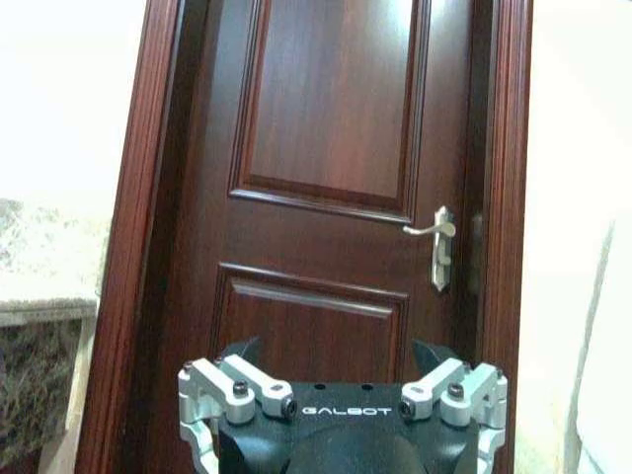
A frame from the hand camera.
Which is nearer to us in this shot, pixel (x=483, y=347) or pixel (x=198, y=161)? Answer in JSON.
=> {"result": "pixel (x=483, y=347)"}
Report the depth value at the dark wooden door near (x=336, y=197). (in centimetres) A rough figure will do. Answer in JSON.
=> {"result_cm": 76}
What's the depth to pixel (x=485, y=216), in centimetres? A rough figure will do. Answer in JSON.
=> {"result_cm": 66}
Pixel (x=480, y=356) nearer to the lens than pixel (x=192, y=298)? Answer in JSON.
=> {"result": true}
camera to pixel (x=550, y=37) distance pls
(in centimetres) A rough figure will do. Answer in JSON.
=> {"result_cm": 69}
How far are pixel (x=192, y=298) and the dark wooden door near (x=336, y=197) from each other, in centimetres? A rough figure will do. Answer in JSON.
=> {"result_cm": 38}
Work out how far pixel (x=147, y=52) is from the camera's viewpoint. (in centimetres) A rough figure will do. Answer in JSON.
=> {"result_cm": 68}
